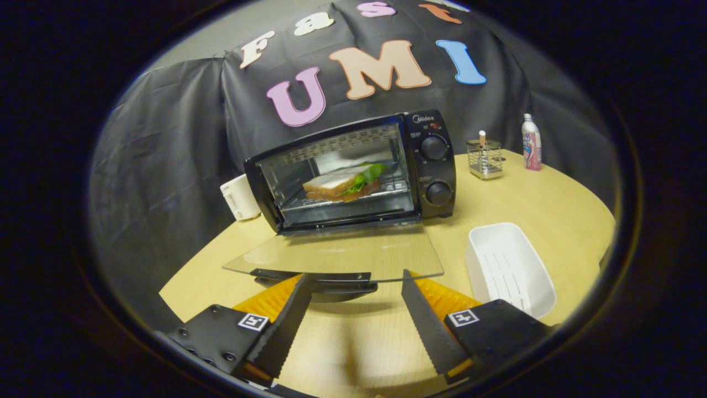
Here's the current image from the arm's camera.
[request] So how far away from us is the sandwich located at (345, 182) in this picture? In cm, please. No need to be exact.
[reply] Approx. 30 cm
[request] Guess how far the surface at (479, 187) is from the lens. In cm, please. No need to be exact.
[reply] Approx. 37 cm
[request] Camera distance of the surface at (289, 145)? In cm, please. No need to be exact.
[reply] Approx. 25 cm
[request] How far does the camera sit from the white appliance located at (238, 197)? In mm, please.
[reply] Approx. 544 mm
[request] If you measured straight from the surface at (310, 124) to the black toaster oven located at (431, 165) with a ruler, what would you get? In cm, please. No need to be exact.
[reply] Approx. 67 cm
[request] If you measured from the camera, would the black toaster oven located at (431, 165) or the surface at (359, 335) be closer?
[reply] The surface at (359, 335)
